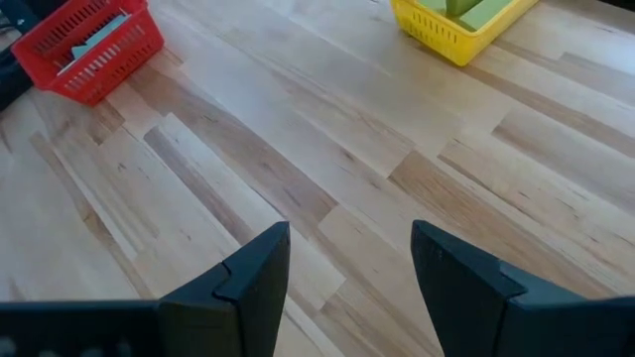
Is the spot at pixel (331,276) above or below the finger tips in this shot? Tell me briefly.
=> In the shot, the spot at pixel (331,276) is below the finger tips.
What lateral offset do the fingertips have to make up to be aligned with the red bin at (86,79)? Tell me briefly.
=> Estimate: 294 mm left.
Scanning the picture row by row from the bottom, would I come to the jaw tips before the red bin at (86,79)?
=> Yes.
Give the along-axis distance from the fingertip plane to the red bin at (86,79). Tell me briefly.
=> 300 mm or so.
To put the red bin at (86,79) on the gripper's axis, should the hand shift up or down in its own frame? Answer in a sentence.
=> You'd move up.
